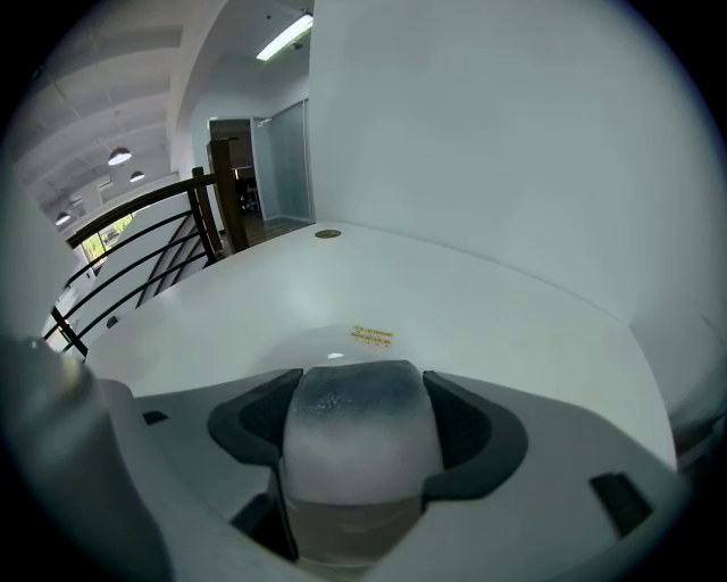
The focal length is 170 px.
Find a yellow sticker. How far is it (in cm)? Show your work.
Position in the image: (379, 338)
Opposite edges: (351, 332), (392, 341)
Size in pixels = √((392 - 351)² + (341 - 332)²) = 42 px
Physical size ≈ 4.2 cm
Depth = focal length × physical size / size in pixels = 170 × 4.2 / 42 = 17.0 cm
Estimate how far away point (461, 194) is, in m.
0.288
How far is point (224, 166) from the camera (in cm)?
101.4
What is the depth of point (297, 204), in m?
4.047
